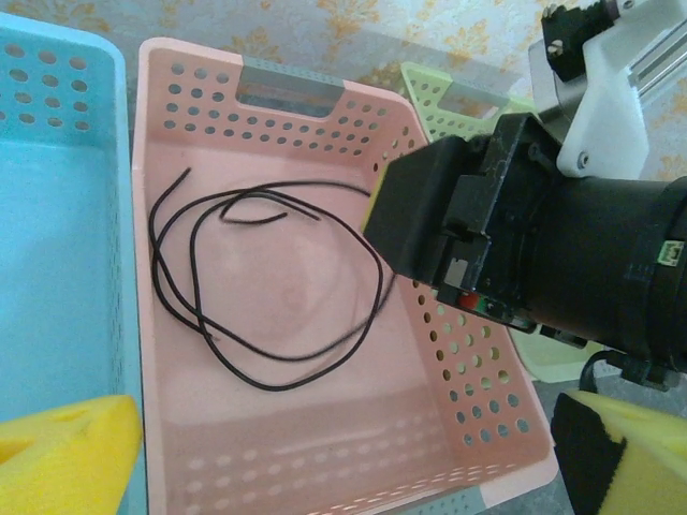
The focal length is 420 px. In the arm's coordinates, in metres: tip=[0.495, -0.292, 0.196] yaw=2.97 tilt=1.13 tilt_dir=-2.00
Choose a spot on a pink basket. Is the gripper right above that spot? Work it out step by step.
Pink basket: at (430, 413)
Spot straight below the gripper: (195, 493)
Error right in the picture ≈ 0.155 m
Error up in the picture ≈ 0.058 m
Picture right, in the arm's axes = (cos(yaw), sin(yaw)) = (cos(2.97), sin(2.97)) = (-0.985, 0.171)
Picture up, in the arm's axes = (-sin(yaw), cos(yaw)) = (-0.171, -0.985)
Move = error right × picture right + error up × picture up = 0.155 × (-0.985, 0.171) + 0.058 × (-0.171, -0.985) = (-0.163, -0.031) m
New position = tip + move = (0.495, -0.292) + (-0.163, -0.031) = (0.332, -0.323) m
Length of the move = √((-0.163)² + (-0.031)²) = 0.166 m
Lined up (within 0.02 m)? 0.166 ≥ 0.02, so no
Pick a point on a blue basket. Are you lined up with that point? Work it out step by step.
Blue basket: at (68, 265)
Spot straight below the gripper: (195, 493)
Error right in the picture ≈ -0.097 m
Error up in the picture ≈ 0.115 m
Picture right, in the arm's axes = (cos(yaw), sin(yaw)) = (cos(2.97), sin(2.97)) = (-0.985, 0.171)
Picture up, in the arm's axes = (-sin(yaw), cos(yaw)) = (-0.171, -0.985)
Move = error right × picture right + error up × picture up = -0.097 × (-0.985, 0.171) + 0.115 × (-0.171, -0.985) = (0.076, -0.130) m
New position = tip + move = (0.495, -0.292) + (0.076, -0.130) = (0.571, -0.422) m
Length of the move = √(0.076² + (-0.130)²) = 0.151 m
Lined up (within 0.02 m)? 0.151 ≥ 0.02, so no
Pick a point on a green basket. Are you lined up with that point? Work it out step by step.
Green basket: at (435, 106)
Spot straight below the gripper: (195, 493)
Error right in the picture ≈ 0.161 m
Error up in the picture ≈ 0.348 m
Picture right, in the arm's axes = (cos(yaw), sin(yaw)) = (cos(2.97), sin(2.97)) = (-0.985, 0.171)
Picture up, in the arm's axes = (-sin(yaw), cos(yaw)) = (-0.171, -0.985)
Move = error right × picture right + error up × picture up = 0.161 × (-0.985, 0.171) + 0.348 × (-0.171, -0.985) = (-0.218, -0.315) m
New position = tip + move = (0.495, -0.292) + (-0.218, -0.315) = (0.277, -0.607) m
Length of the move = √((-0.218)² + (-0.315)²) = 0.383 m
Lined up (within 0.02 m)? 0.383 ≥ 0.02, so no
